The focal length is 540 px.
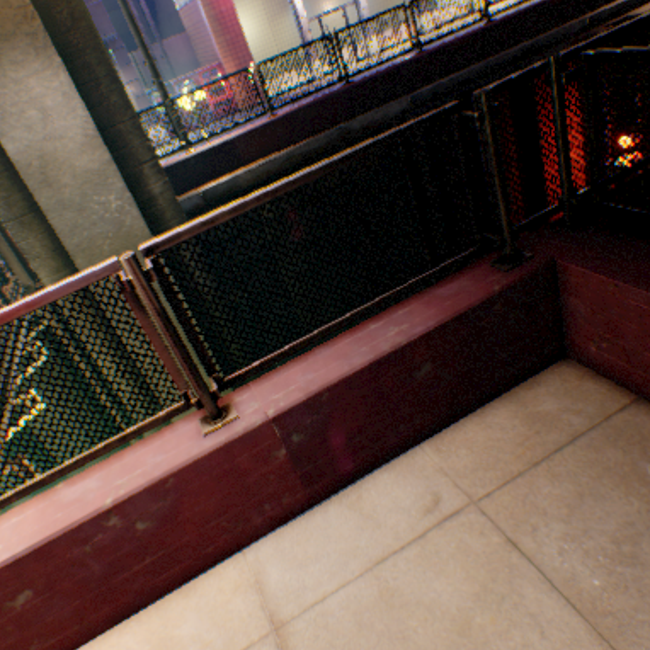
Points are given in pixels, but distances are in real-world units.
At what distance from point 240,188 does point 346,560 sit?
1118 cm

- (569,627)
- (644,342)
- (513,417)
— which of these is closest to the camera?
(569,627)

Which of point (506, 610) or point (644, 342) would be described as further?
point (644, 342)

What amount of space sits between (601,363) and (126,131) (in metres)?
9.08

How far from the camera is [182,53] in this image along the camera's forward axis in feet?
84.7

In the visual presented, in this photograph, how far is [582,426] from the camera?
3.92 meters

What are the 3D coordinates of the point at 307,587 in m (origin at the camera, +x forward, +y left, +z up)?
(3.53, 0.12, -1.70)

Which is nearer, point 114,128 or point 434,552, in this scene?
point 434,552

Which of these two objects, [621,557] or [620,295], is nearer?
[621,557]

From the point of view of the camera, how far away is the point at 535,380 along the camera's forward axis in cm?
444

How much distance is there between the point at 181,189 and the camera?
13195mm

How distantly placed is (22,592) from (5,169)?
8399 millimetres

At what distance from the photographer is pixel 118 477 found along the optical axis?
3556 mm

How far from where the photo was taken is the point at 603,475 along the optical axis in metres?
3.55

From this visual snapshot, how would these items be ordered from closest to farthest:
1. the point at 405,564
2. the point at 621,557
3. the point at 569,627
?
1. the point at 569,627
2. the point at 621,557
3. the point at 405,564

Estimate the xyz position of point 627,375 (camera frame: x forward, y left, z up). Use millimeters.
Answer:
(3987, -2182, -364)

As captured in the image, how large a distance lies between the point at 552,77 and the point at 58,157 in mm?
8448

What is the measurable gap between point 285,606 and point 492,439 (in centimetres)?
187

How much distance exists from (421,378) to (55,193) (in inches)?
326

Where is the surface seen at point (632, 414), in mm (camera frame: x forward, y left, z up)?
(3875, -2155, -629)

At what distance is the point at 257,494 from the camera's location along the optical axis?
3.81 m

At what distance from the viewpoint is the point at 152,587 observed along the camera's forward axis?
12.3 ft

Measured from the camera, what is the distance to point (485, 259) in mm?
4398
